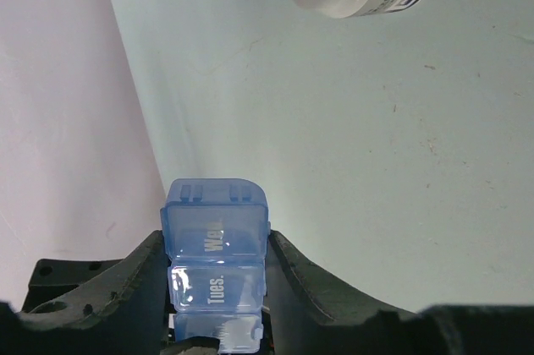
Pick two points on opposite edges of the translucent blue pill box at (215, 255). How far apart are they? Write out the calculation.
True size ≈ 7.0 cm
Edges: (215, 179), (215, 335)
Apparent size = 335 − 179 = 156 px
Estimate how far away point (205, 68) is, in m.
0.472
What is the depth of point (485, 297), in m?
0.260
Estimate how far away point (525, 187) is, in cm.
21.8
